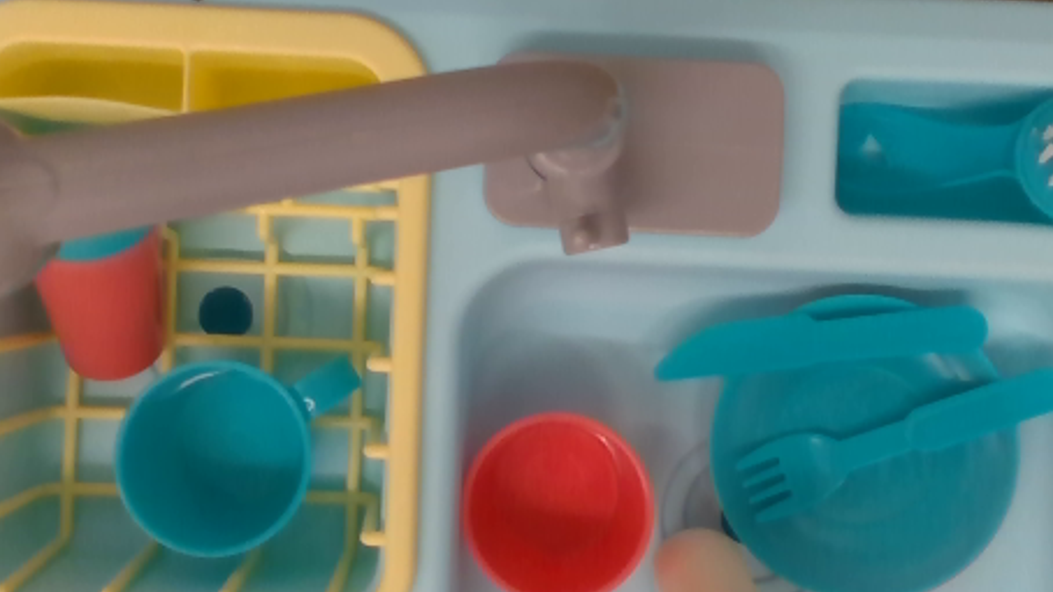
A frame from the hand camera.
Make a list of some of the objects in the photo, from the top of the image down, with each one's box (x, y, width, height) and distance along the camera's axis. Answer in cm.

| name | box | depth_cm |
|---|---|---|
| red cup | [35, 228, 130, 153] | 42.5 |
| teal toy knife | [656, 306, 332, 75] | 45.8 |
| teal cup | [116, 358, 246, 199] | 46.6 |

